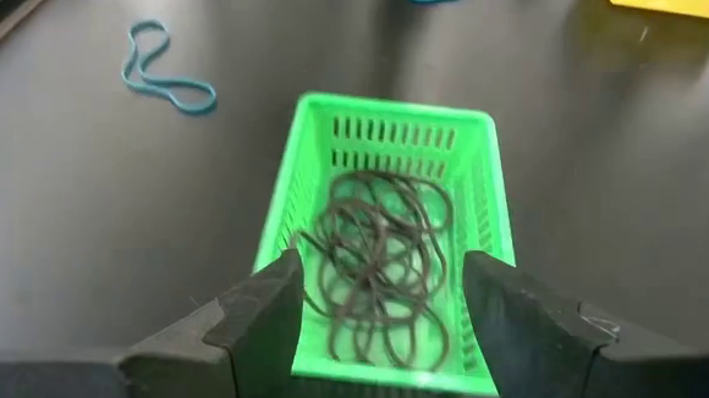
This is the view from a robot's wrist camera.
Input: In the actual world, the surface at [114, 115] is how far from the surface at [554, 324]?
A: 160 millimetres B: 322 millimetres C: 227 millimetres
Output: B
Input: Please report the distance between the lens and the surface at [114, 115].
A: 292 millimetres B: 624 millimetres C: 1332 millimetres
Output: A
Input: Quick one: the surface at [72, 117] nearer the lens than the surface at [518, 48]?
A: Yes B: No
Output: A
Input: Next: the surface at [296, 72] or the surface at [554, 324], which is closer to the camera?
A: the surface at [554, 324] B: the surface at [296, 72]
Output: A
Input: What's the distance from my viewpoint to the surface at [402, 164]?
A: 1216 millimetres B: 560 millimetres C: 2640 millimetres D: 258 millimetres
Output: D
